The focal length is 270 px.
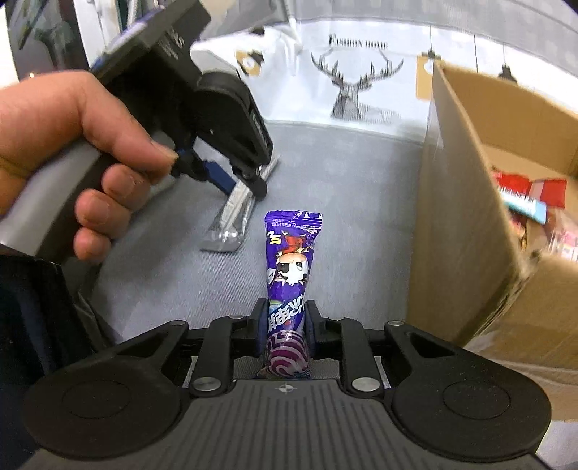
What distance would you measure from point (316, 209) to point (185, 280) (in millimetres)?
145

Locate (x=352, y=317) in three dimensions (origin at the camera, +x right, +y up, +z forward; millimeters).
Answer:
(47, -54, 185)

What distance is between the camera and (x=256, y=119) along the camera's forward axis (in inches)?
6.88

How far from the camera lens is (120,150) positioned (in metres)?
0.106

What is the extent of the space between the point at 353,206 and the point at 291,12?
52.7 centimetres

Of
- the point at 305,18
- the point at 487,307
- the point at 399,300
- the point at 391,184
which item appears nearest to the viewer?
the point at 487,307

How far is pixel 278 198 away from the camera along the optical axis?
0.951 feet

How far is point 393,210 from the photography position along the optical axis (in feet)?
0.863

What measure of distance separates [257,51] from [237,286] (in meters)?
0.442

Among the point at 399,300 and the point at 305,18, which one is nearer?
the point at 399,300

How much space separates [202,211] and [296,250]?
0.176 meters

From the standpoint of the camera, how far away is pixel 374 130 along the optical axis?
0.390 meters

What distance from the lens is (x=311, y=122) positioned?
0.429 m

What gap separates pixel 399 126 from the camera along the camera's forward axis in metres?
0.388

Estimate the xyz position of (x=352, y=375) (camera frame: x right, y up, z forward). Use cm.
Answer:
(1.6, -3.3, 6.1)

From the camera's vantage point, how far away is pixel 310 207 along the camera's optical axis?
276mm

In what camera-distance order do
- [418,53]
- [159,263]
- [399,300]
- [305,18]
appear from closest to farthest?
[399,300]
[159,263]
[418,53]
[305,18]

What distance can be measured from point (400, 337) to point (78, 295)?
28.7 cm

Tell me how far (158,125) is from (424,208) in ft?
0.706

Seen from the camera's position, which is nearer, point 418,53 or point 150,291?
point 150,291

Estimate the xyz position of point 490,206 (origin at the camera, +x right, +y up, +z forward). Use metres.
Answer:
(0.065, 0.011, 0.068)

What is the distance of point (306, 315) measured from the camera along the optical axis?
12.3cm
